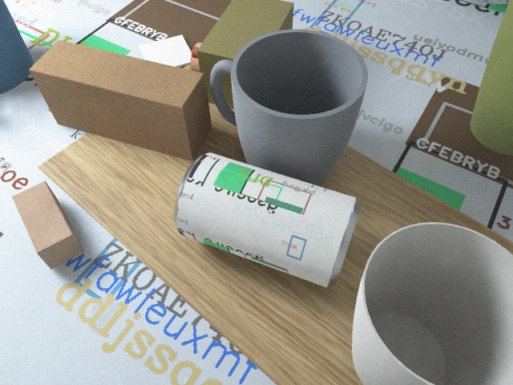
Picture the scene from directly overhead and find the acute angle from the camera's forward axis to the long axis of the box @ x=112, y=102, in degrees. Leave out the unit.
70

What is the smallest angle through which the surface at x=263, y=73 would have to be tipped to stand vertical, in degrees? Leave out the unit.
3

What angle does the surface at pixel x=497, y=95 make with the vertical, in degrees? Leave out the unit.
8

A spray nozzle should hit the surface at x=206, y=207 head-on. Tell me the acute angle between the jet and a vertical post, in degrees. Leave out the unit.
42

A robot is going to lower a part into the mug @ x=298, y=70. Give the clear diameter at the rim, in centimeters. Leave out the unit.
9

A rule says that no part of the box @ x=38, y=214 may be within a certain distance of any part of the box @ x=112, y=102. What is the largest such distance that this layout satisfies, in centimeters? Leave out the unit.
7

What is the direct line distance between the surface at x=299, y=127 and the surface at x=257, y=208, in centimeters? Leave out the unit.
6

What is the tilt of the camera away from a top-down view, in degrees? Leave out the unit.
35

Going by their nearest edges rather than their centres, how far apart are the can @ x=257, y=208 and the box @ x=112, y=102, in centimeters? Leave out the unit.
4

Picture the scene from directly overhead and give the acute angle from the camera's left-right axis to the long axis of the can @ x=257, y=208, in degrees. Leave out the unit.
22

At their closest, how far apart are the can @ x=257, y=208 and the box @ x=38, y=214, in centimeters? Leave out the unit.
8

